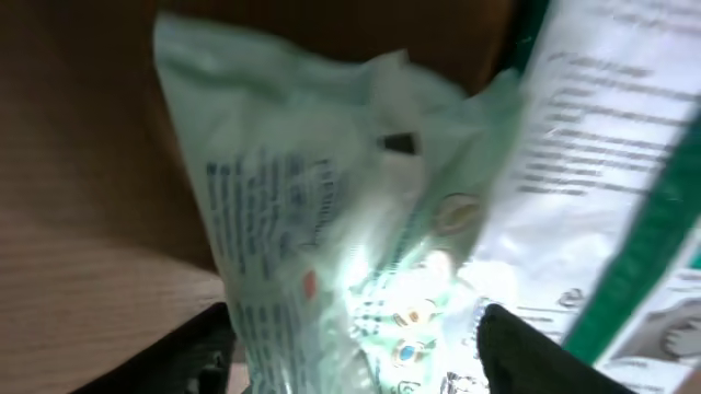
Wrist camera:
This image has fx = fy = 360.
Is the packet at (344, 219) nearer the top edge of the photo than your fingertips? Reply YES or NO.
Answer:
YES.
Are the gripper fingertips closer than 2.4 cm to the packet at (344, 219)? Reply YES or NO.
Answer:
NO.
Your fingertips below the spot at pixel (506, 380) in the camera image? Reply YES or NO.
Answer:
NO.
